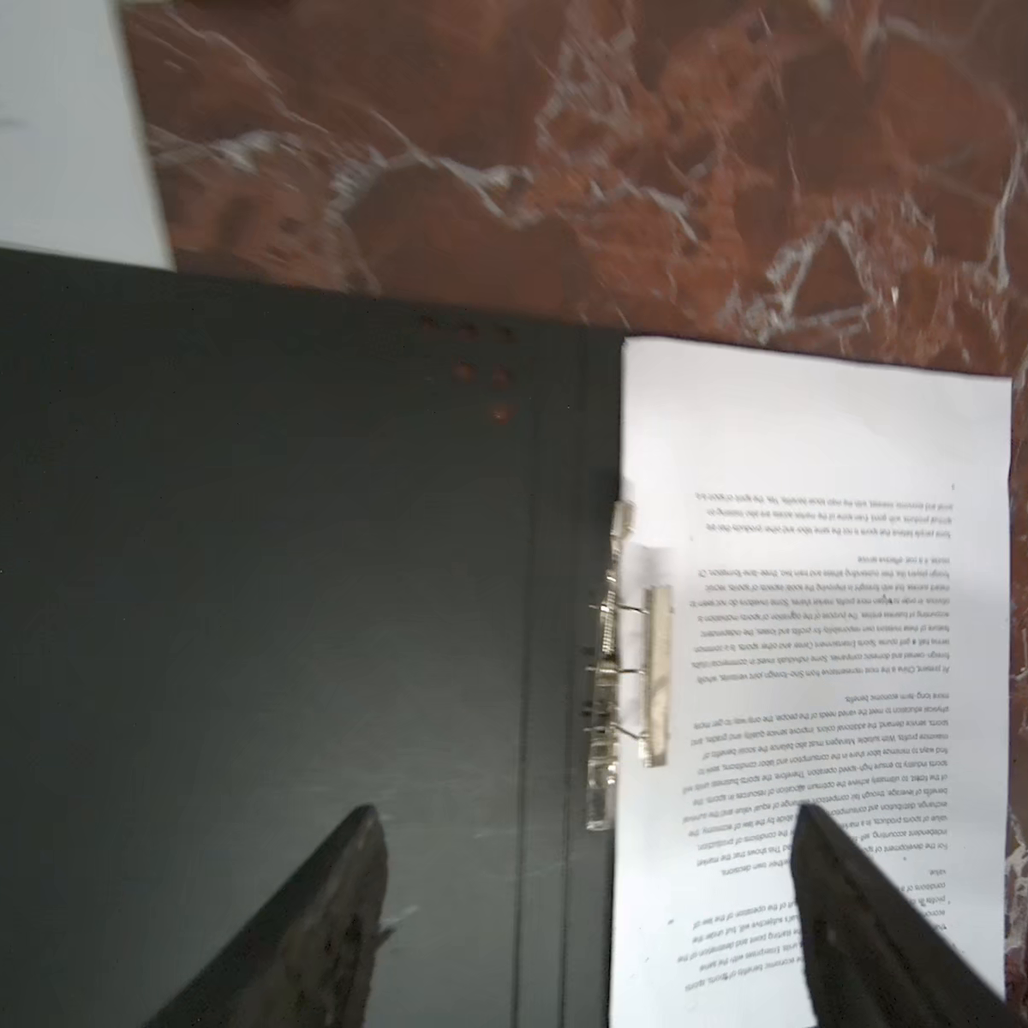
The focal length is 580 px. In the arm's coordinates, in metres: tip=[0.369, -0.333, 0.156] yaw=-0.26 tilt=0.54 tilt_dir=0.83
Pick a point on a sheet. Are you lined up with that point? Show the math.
Sheet: at (814, 480)
Spot straight below the gripper: (483, 650)
Offset right in the image ≈ 0.157 m
Offset up in the image ≈ 0.067 m
Image right, in the arm's axes = (cos(yaw), sin(yaw)) = (cos(-0.26), sin(-0.26)) = (0.966, -0.257)
Image up, in the arm's axes = (-sin(yaw), cos(yaw)) = (0.257, 0.966)
Move = offset right × image right + offset up × image up = 0.157 × (0.966, -0.257) + 0.067 × (0.257, 0.966) = (0.169, 0.024) m
Target = tip + move = (0.369, -0.333) + (0.169, 0.024) = (0.538, -0.309) m
Distance to move = √(0.169² + 0.024²) = 0.171 m
Lined up (within 0.02 m)? 0.171 ≥ 0.02, so no
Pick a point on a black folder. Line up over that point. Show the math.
Black folder: at (203, 529)
Spot straight below the gripper: (483, 650)
Offset right in the image ≈ -0.099 m
Offset up in the image ≈ 0.047 m
Image right, in the arm's axes = (cos(yaw), sin(yaw)) = (cos(-0.26), sin(-0.26)) = (0.966, -0.257)
Image up, in the arm's axes = (-sin(yaw), cos(yaw)) = (0.257, 0.966)
Move = offset right × image right + offset up × image up = -0.099 × (0.966, -0.257) + 0.047 × (0.257, 0.966) = (-0.084, 0.071) m
Target = tip + move = (0.369, -0.333) + (-0.084, 0.071) = (0.285, -0.262) m
Distance to move = √((-0.084)² + 0.071²) = 0.110 m
Lined up before the move (within 0.02 m)? 0.110 ≥ 0.02, so no
